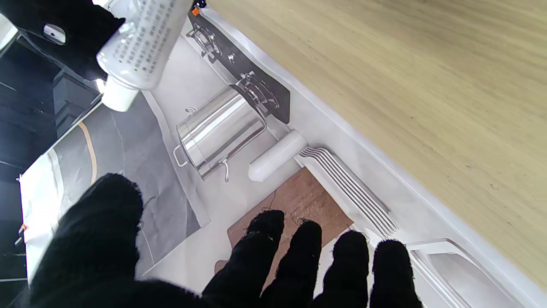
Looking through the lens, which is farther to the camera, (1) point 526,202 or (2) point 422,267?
(2) point 422,267

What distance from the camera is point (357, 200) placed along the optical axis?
48.7cm

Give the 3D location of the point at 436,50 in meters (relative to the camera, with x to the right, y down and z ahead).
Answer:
(0.135, -0.090, 0.185)

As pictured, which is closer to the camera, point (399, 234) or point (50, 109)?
point (399, 234)

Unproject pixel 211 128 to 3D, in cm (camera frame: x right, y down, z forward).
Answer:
(-17.4, -10.5, 71.8)

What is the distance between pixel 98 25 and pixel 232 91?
0.520 m

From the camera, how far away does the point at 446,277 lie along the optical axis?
0.408 m

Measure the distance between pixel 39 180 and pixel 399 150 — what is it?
1.410 meters

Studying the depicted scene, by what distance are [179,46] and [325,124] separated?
2.504ft

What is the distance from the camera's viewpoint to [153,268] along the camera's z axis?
1.998ft

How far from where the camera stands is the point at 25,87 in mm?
3645

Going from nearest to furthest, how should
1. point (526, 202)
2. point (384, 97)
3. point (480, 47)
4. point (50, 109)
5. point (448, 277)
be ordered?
1. point (480, 47)
2. point (526, 202)
3. point (384, 97)
4. point (448, 277)
5. point (50, 109)

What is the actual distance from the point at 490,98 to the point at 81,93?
5063 mm

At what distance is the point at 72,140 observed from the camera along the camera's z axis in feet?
3.468

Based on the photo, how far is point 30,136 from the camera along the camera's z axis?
351.4cm

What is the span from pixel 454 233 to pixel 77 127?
1.424m

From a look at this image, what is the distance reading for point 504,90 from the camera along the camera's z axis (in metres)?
0.161

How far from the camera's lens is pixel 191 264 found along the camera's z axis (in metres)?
0.571

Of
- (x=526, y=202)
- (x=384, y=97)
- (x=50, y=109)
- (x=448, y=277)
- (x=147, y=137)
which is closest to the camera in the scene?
(x=526, y=202)

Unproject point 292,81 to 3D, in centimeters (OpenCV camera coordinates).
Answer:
(6.9, -22.6, 64.8)

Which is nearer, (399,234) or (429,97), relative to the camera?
(429,97)

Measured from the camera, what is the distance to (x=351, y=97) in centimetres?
40.5

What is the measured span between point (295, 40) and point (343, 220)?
368mm
